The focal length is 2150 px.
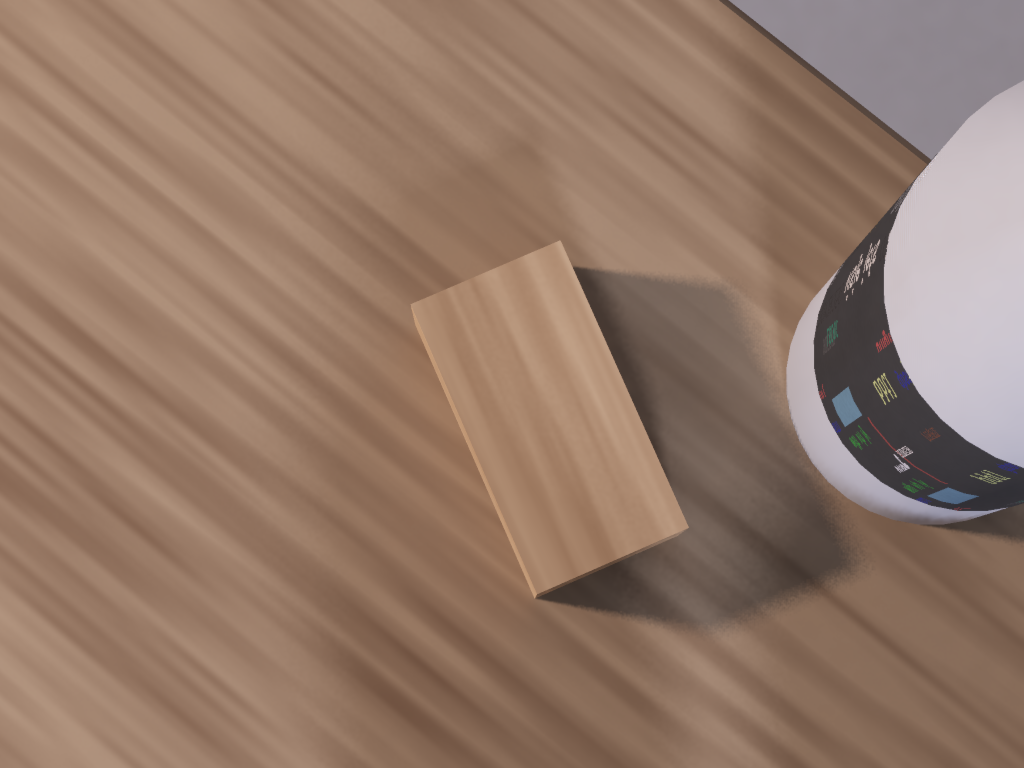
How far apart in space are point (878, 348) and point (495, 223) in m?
0.128

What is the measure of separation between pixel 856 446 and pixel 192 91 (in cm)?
16.3

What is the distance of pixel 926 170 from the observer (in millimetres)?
329

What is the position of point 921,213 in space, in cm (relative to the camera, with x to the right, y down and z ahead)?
(6.0, -2.5, 31.7)

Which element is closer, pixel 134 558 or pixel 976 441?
pixel 976 441

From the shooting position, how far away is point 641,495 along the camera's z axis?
0.424m

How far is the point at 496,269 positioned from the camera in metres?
0.430

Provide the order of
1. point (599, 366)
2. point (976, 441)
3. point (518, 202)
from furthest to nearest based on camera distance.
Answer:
point (518, 202)
point (599, 366)
point (976, 441)

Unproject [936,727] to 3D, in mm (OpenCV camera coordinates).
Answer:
(88, 71, 445)

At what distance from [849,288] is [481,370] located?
0.084 metres

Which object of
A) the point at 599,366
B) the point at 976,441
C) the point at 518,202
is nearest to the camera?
the point at 976,441

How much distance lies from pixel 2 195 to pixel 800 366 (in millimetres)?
172

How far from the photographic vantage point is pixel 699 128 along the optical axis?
0.461 meters

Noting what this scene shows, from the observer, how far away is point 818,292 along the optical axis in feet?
1.498

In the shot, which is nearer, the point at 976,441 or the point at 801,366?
the point at 976,441

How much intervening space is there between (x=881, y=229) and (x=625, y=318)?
10.7cm

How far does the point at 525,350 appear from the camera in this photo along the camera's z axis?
0.428 metres

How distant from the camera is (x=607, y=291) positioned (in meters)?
0.456

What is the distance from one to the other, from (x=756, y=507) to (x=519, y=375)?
6.1cm

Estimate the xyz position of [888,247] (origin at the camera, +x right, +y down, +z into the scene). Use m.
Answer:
(0.060, -0.022, 0.340)

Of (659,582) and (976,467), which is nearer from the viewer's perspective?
(976,467)

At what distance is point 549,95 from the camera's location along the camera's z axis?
0.462 meters

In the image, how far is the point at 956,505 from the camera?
0.402 metres
